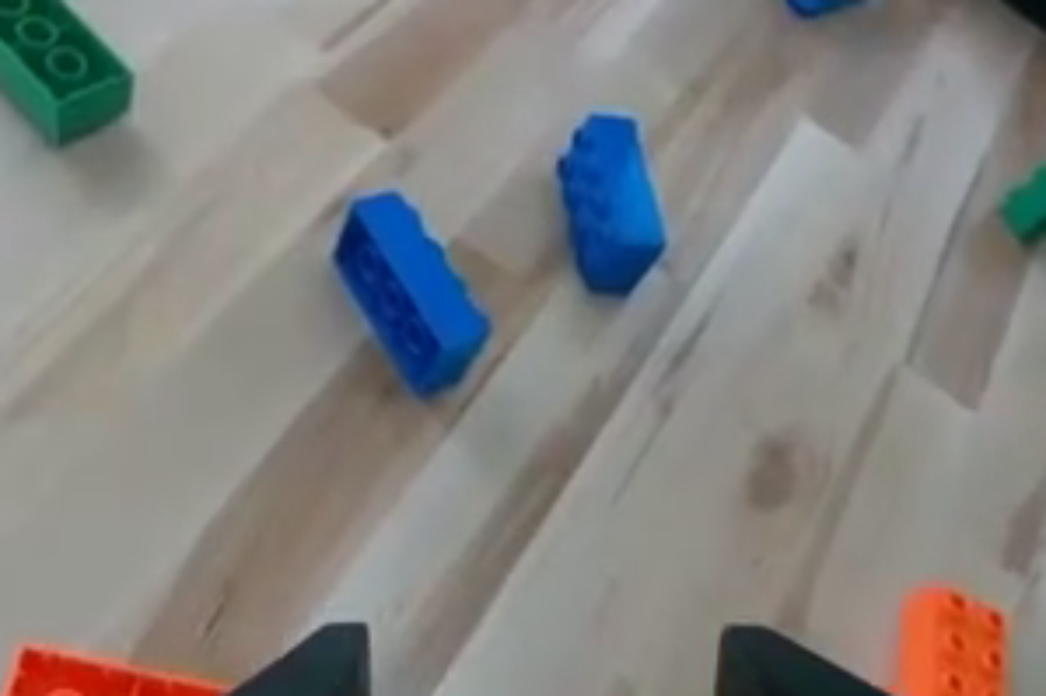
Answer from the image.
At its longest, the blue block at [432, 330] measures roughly 7 centimeters.
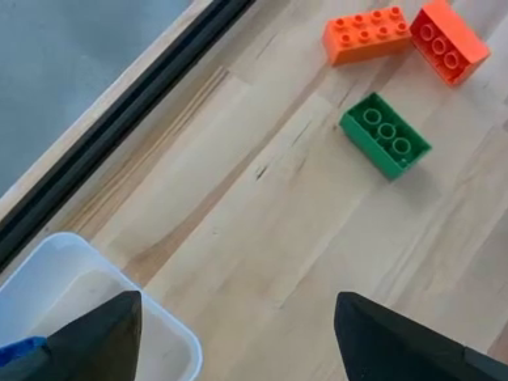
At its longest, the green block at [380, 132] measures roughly 6 centimeters.
